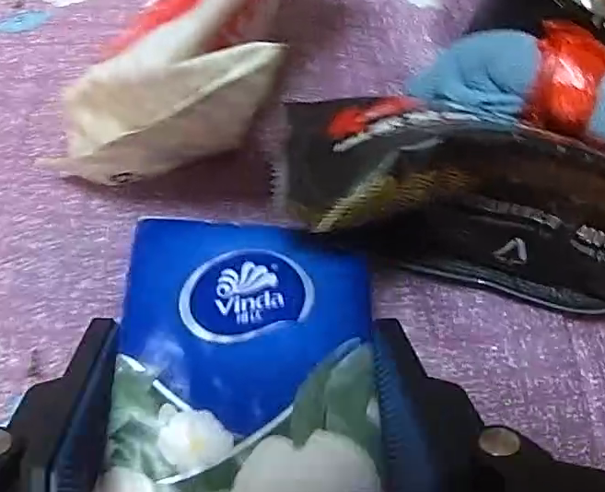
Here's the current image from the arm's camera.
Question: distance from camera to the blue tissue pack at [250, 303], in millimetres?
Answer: 115

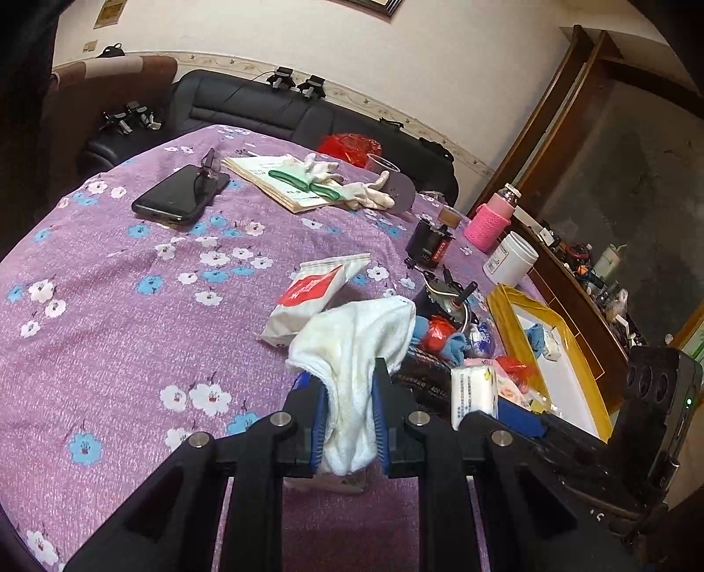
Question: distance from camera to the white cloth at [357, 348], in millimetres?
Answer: 111

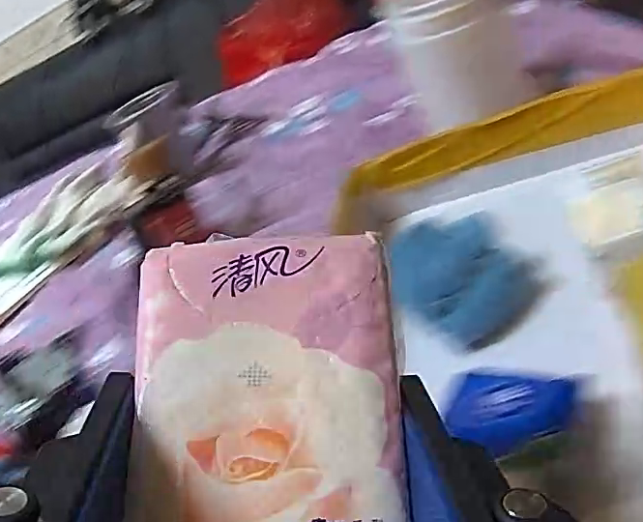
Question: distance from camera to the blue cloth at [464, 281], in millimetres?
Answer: 252

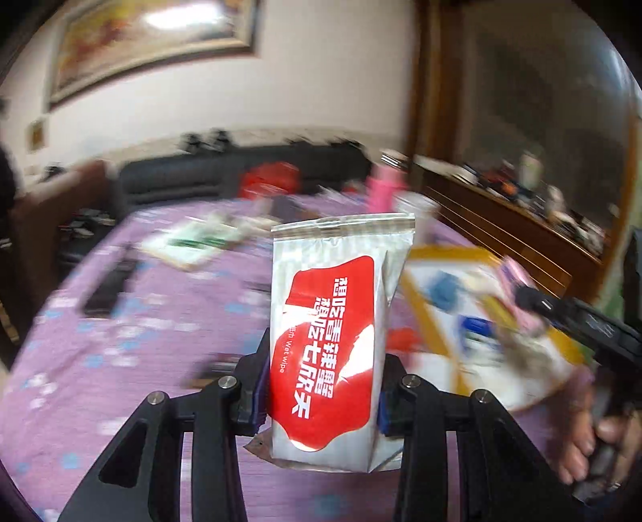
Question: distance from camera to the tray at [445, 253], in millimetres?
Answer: 428

